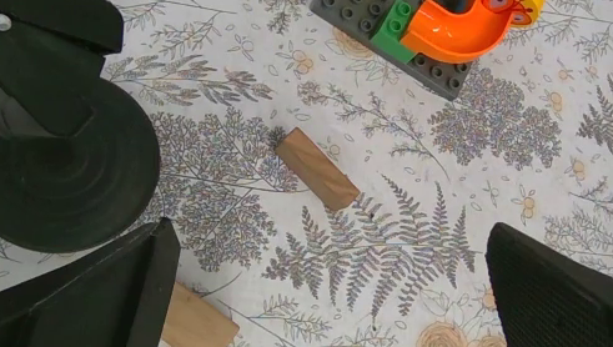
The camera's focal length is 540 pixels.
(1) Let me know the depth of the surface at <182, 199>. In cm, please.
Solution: 34.7
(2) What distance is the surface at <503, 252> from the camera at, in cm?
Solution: 13.1
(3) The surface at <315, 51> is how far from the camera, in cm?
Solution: 38.8
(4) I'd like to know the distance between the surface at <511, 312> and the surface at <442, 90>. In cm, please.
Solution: 29.8
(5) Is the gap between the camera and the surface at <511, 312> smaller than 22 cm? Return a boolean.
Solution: true
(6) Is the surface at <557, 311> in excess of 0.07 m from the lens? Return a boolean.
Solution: true
